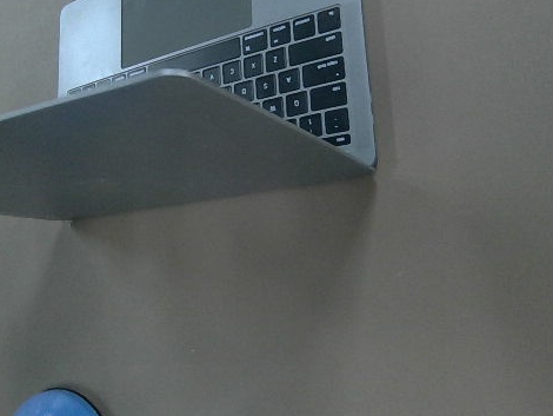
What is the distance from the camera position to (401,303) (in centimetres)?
34.7

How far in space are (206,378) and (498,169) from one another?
24.9 centimetres

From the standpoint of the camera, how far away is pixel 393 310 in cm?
34.9

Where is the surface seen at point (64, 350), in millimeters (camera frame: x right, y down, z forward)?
(-189, 127, 481)

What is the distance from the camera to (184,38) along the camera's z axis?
17.37 inches

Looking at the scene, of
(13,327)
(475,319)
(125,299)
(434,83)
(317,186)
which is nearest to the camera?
(475,319)

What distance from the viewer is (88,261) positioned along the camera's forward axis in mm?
478

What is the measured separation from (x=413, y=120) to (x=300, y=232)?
107 millimetres

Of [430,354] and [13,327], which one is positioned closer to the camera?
[430,354]

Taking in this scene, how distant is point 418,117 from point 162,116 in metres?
0.195

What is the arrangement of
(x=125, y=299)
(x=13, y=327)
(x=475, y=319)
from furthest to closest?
(x=13, y=327), (x=125, y=299), (x=475, y=319)

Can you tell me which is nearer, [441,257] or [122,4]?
[441,257]

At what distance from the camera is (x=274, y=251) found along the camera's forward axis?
1.286ft

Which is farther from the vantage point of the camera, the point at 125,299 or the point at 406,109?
the point at 125,299

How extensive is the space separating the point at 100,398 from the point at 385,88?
0.337 metres

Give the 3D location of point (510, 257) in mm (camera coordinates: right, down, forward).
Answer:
(133, 28, 322)

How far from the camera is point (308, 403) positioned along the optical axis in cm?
36.9

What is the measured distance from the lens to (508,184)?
1.068 feet

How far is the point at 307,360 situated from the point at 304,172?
128mm

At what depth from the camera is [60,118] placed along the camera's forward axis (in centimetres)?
21.2

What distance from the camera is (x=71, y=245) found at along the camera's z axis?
1.609ft

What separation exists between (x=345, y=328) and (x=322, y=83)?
166mm

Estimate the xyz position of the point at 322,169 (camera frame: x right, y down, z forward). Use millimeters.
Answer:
(28, -24, 335)
